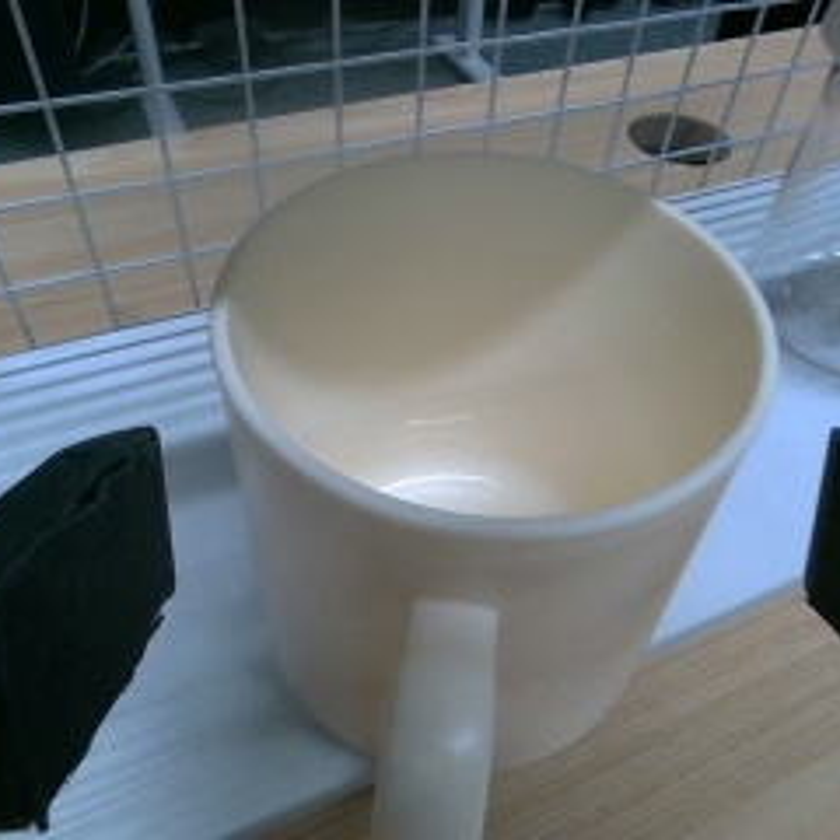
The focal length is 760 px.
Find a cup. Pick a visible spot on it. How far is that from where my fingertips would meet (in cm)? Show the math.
Where the fingertips would meet: pixel (478, 470), depth ≈ 11.4 cm
Cup: pixel (491, 334), depth ≈ 16.3 cm
Ahead = object depth − fingertip depth = 16.3 − 11.4 = 4.9 cm
Right of the fingertips ≈ 0.7 cm
Down from the fingertips ≈ -2.6 cm
Distance = √(ahead² + right² + down²) = √(4.9² + 0.7² + (-2.6)²) = 5.6 cm
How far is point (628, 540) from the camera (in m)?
0.089
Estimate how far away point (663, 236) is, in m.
0.132
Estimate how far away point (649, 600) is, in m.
0.111
